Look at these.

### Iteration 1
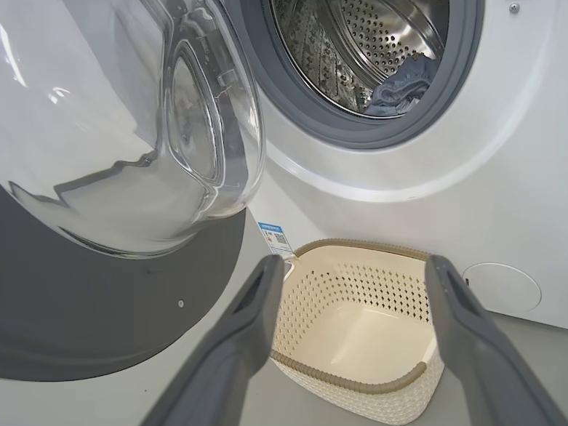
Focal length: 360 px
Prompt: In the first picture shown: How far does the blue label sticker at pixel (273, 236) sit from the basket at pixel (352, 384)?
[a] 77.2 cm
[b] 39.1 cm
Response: [b] 39.1 cm


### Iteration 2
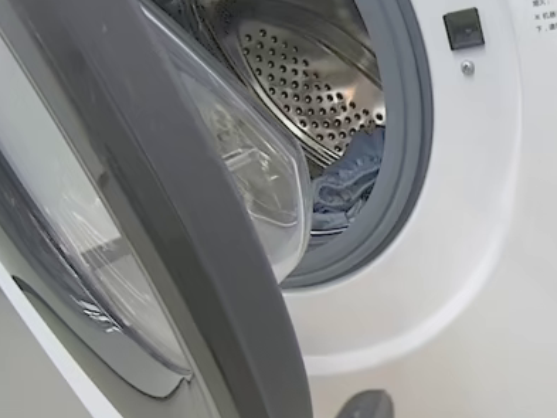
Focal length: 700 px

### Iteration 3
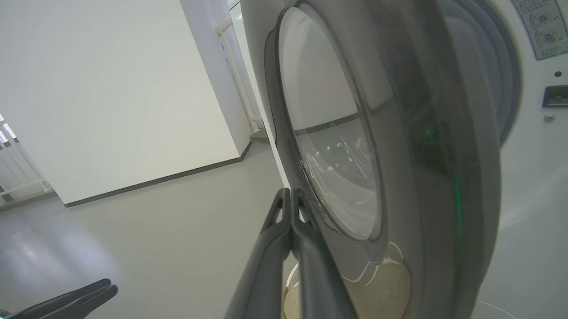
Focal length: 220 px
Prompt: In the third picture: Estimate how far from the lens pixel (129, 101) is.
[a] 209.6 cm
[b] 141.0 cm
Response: [b] 141.0 cm


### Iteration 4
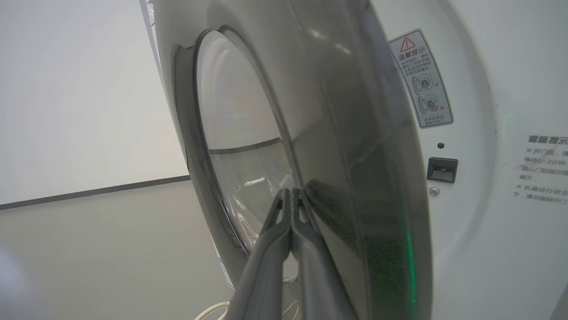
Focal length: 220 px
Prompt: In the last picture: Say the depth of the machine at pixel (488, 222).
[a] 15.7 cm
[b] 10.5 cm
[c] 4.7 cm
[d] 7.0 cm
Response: [a] 15.7 cm

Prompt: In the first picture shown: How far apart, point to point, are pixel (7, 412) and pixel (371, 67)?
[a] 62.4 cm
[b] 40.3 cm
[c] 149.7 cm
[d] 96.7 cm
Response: [d] 96.7 cm

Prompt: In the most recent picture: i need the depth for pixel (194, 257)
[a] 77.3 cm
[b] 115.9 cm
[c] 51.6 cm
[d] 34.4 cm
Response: [a] 77.3 cm

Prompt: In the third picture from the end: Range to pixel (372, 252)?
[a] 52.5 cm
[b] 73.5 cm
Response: [a] 52.5 cm

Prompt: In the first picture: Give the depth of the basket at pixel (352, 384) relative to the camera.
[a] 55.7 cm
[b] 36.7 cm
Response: [b] 36.7 cm

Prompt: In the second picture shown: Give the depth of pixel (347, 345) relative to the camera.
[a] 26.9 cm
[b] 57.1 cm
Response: [b] 57.1 cm

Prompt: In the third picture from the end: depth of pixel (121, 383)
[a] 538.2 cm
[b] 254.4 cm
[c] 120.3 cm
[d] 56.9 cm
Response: [d] 56.9 cm

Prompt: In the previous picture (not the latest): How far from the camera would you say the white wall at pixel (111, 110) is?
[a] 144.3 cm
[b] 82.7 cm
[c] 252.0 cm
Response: [a] 144.3 cm

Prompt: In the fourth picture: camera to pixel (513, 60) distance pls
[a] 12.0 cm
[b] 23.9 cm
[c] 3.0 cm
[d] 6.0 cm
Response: [a] 12.0 cm

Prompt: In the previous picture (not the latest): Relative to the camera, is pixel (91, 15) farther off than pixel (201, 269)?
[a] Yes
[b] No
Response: [a] Yes

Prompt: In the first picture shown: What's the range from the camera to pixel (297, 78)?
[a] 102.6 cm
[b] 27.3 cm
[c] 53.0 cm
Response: [c] 53.0 cm

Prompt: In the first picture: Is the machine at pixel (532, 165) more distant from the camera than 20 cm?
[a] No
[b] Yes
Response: [b] Yes

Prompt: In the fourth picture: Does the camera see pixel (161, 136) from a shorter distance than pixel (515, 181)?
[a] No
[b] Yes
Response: [a] No

